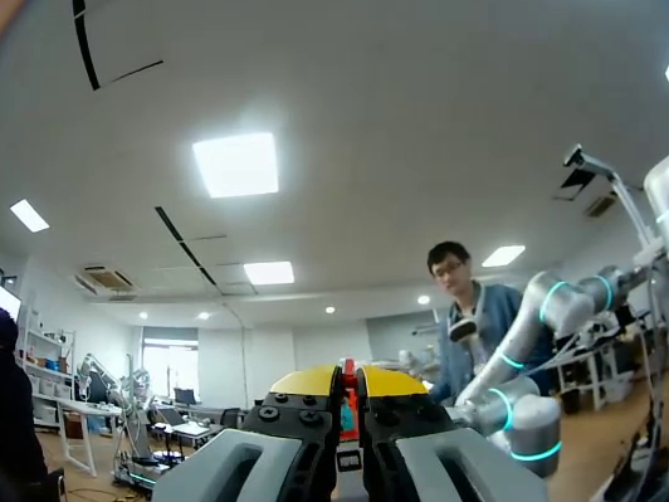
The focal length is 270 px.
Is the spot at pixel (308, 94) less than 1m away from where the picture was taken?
No

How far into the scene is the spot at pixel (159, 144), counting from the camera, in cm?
148.4

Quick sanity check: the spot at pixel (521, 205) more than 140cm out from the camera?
Yes

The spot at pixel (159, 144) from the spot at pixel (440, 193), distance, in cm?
242.7

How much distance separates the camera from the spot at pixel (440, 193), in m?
2.341

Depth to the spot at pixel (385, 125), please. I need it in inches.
65.3

